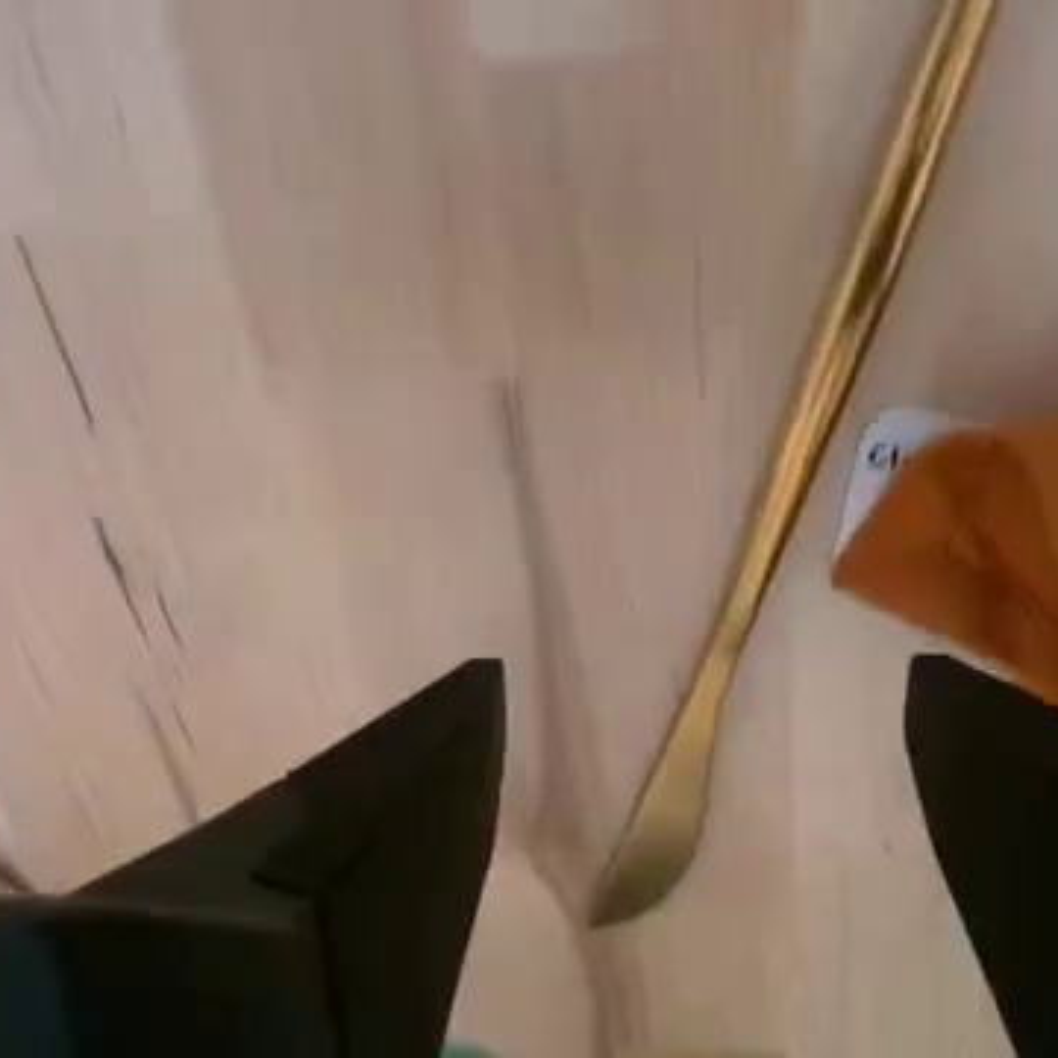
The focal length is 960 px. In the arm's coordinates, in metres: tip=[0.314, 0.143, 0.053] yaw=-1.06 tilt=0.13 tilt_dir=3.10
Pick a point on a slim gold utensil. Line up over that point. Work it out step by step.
Slim gold utensil: pixel (812, 442)
Spot straight below the gripper: (712, 506)
Gap right in the picture ≈ 0.015 m
Gap up in the picture ≈ 0.012 m
Picture right, in the arm's axes = (cos(yaw), sin(yaw)) = (cos(-1.06), sin(-1.06)) = (0.489, -0.872)
Picture up, in the arm's axes = (-sin(yaw), cos(yaw)) = (0.872, 0.489)
Move = gap right · picture right + gap up · picture up = 0.015 · (0.489, -0.872) + 0.012 · (0.872, 0.489) = (0.018, -0.007) m
Goal = tip + move = (0.314, 0.143) + (0.018, -0.007) = (0.332, 0.136) m
Length of the move = √(0.018² + (-0.007)²) = 0.019 m
Lined up before the move (within 0.02 m)? 0.019 < 0.02, so yes
